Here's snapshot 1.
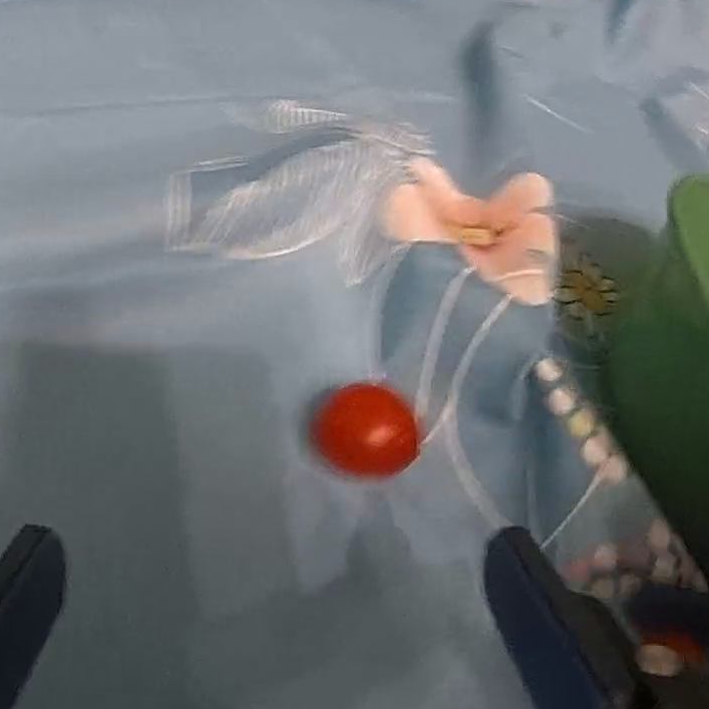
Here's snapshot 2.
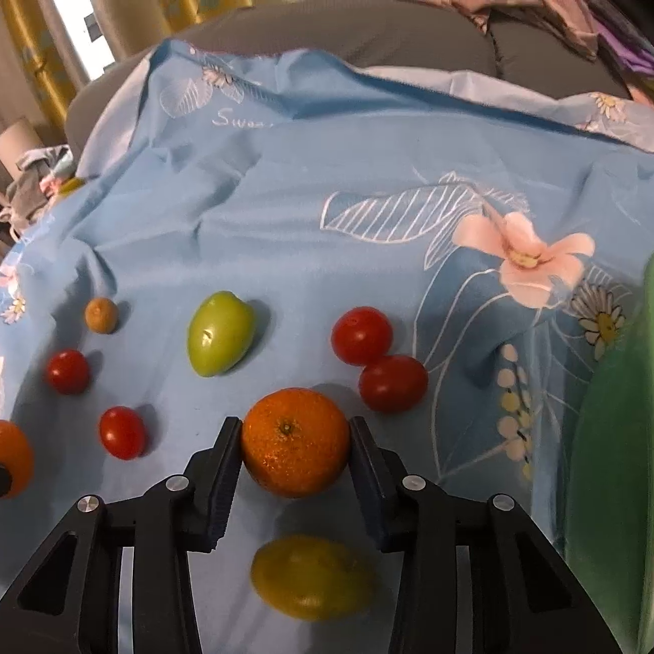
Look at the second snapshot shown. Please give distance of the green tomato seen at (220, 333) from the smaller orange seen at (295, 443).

7.1 cm.

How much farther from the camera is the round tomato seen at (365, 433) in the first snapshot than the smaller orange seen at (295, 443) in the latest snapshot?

7.0 cm.

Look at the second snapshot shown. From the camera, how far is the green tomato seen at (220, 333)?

14.6 cm.

